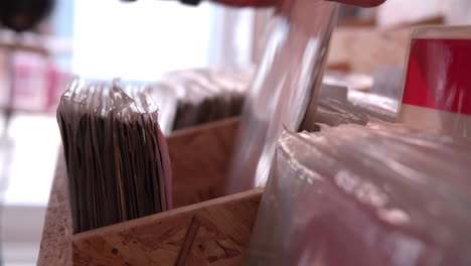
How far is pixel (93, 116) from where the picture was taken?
29.0 inches
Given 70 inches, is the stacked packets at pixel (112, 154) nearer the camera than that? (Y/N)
Y
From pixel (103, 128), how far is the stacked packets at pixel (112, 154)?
1.2 inches
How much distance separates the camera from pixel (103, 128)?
29.1 inches
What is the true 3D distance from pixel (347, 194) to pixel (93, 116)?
11.0 inches
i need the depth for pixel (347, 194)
26.1 inches
